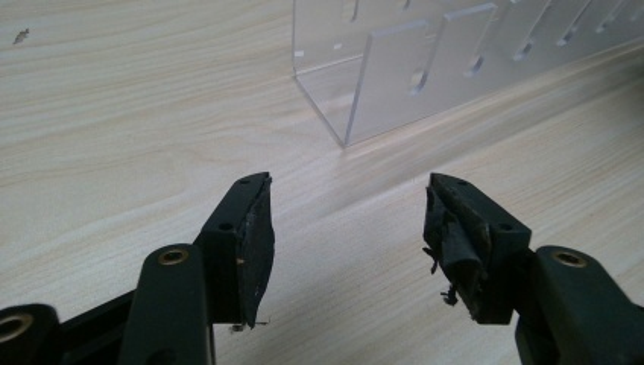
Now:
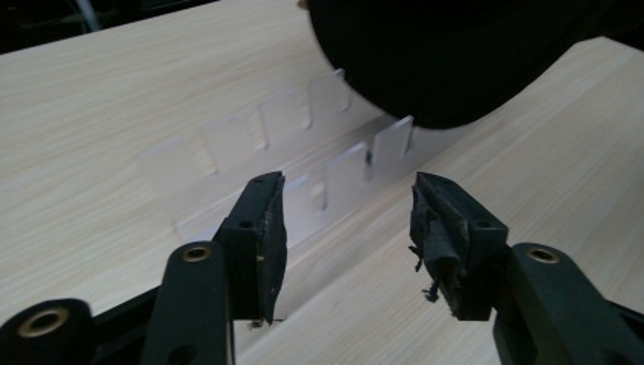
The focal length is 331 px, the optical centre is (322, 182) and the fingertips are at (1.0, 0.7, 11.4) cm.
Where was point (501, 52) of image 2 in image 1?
out of view
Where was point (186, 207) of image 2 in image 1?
[312, 52]
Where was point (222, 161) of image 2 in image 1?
[363, 6]
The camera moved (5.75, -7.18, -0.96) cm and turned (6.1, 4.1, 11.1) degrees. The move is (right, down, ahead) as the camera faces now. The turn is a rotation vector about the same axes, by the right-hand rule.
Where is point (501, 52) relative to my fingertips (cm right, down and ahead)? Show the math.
Same point in image 1: out of view, so can't triangulate
Estimated depth ~ 16.5 cm
Right of the camera ~ 9.1 cm
Down from the camera ~ -6.6 cm
From the fingertips = (right, down, depth) - fingertips = (9.1, -6.6, 16.5) - (1.0, 0.7, 11.4) = (8.1, -7.3, 5.1) cm
Between the fingers? no
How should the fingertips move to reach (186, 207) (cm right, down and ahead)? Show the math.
Same point in image 1: (312, 52)
Lens distortion: small
Corrected for the turn = (312, 52) rotated by (-6.1, -4.1, -11.1) degrees = (268, 97)
Shift in y = 97 - 207 = -110 px
Pixels from centre = 97 - 182 = -85 px
Depth = (focal length * move down - pixels from centre * move ahead) / shift = (331 * (-7.18) - (-85) * (-0.96)) / (-110) = (-2376.58 - 81.6) / (-110) = -2458.18 / (-110) = 22.3 cm
Right of the camera = (x - centre x) * depth / focal length = (186 - 322) * 22.3 / 331 = -9.2 cm
Down from the camera = (y - centre y) * depth / focal length = (207 - 182) * 22.3 / 331 = 1.7 cm
From the fingertips = (right, down, depth) - fingertips = (-9.2, 1.7, 22.3) - (1.0, 0.7, 11.4) = (-10.2, 1.0, 10.9) cm
Between the fingers? no
